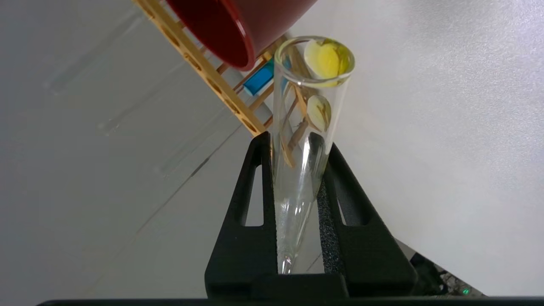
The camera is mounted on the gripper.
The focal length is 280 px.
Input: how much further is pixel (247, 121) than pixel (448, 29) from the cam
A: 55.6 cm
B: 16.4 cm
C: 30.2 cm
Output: B
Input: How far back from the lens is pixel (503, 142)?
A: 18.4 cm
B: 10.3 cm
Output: A
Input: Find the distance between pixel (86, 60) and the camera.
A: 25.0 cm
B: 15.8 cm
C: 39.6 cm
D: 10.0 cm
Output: C
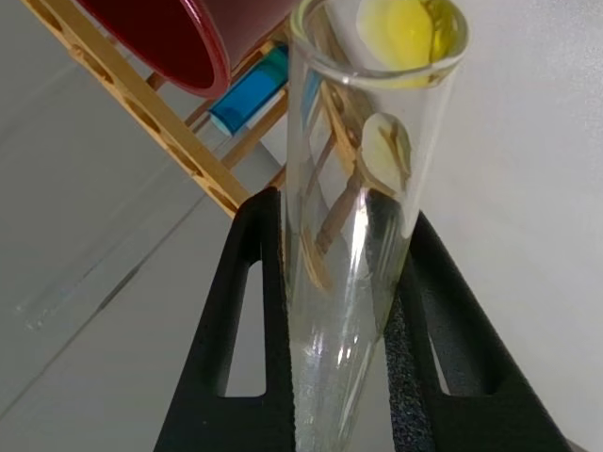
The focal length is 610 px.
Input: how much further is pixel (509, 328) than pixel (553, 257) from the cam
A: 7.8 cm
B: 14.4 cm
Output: B
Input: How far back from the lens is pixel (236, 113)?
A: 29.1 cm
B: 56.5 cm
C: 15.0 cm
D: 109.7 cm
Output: A
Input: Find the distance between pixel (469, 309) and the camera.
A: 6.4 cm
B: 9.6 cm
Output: B
